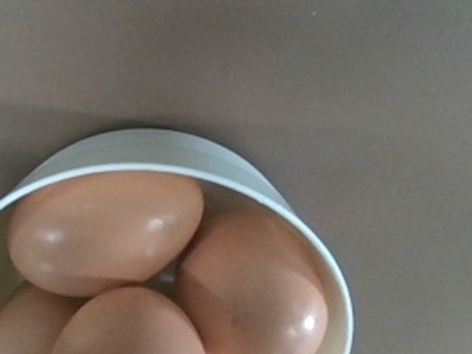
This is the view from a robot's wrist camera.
End to end, the brown egg seen at (88,235) spans about 2.2 inches.
